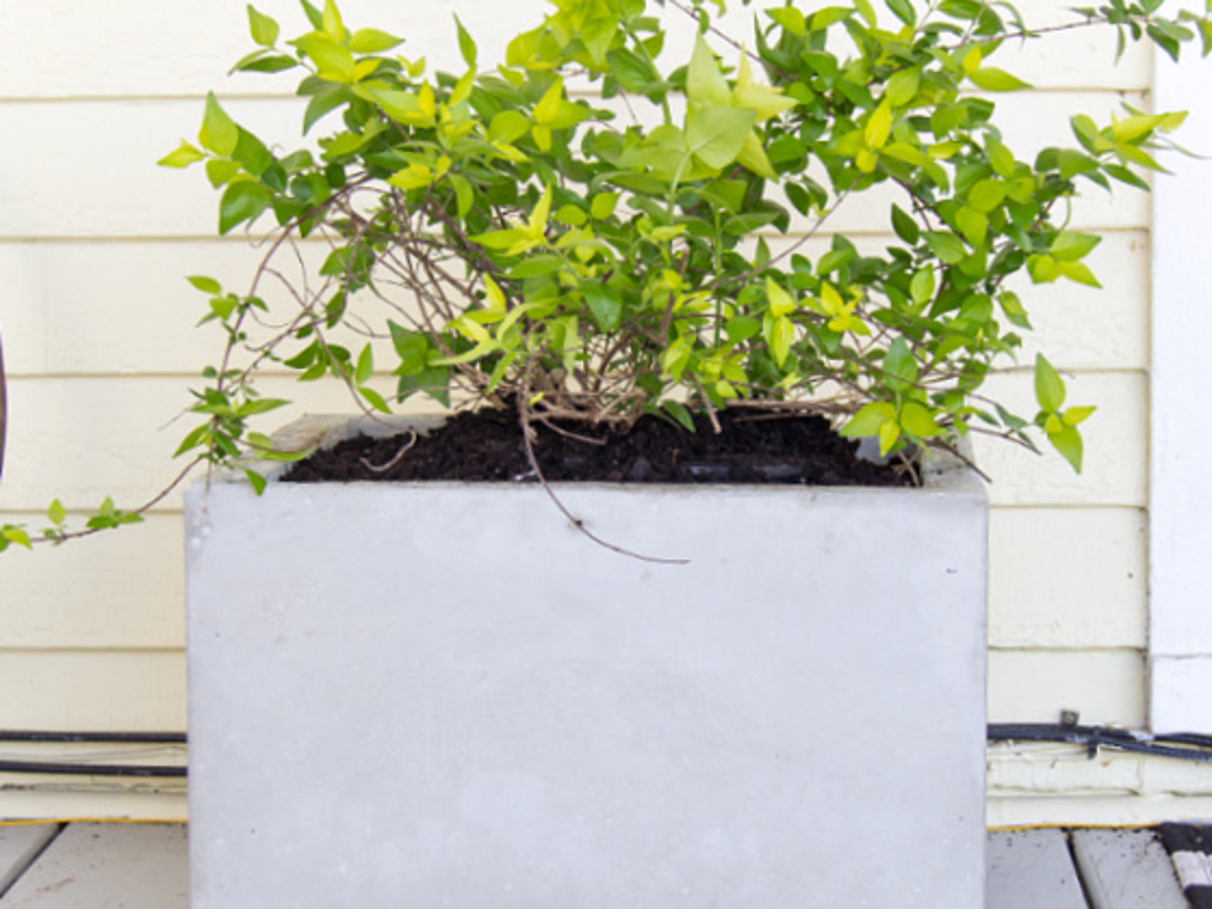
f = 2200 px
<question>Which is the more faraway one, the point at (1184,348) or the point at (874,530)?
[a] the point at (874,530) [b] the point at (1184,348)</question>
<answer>b</answer>
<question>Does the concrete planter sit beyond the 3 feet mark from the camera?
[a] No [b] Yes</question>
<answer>b</answer>
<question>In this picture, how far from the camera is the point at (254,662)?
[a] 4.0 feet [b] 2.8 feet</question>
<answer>a</answer>
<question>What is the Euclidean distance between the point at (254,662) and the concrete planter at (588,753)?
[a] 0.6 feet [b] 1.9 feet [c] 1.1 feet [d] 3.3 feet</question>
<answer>a</answer>
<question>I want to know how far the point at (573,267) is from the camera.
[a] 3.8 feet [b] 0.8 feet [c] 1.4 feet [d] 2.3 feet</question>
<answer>a</answer>
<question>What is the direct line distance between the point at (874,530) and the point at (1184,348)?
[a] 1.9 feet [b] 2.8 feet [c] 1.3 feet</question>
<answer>c</answer>
